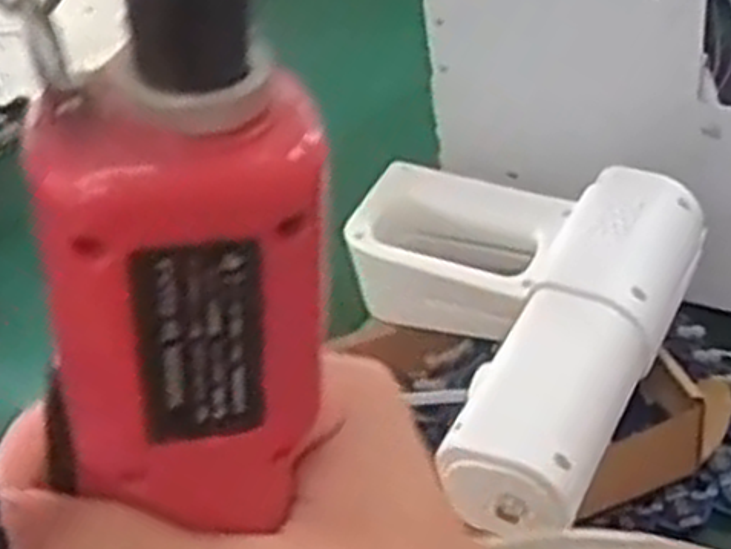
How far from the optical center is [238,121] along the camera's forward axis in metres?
0.160

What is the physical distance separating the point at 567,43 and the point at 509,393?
0.756 ft

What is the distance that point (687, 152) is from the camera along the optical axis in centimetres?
65.9

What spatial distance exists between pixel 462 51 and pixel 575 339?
0.221 meters

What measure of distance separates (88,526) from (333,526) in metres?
0.042

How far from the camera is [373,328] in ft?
2.172

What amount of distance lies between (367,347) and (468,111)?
0.523 ft

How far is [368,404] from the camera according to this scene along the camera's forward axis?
23.3 centimetres

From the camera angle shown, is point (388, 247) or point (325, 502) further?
point (388, 247)

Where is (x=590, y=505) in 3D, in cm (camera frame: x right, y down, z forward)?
(11.5, 11.9, 59.6)

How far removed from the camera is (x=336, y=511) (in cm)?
21.5

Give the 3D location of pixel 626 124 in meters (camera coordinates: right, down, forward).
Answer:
(0.151, -0.087, 0.671)

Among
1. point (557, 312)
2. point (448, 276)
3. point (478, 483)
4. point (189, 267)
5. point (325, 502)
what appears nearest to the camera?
point (189, 267)

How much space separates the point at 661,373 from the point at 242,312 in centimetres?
46.7

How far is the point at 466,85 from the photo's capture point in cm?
70.3

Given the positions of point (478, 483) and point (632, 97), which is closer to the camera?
point (478, 483)

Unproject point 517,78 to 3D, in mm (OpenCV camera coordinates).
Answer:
(89, -115, 686)

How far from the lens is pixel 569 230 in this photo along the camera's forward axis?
609mm

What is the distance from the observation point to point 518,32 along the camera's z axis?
2.178 ft

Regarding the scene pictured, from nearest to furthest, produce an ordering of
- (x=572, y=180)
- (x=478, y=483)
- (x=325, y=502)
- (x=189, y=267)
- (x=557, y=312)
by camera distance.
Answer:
(x=189, y=267)
(x=325, y=502)
(x=478, y=483)
(x=557, y=312)
(x=572, y=180)

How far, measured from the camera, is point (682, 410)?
582mm

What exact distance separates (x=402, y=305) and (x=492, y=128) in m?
0.140

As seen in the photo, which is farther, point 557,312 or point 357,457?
point 557,312
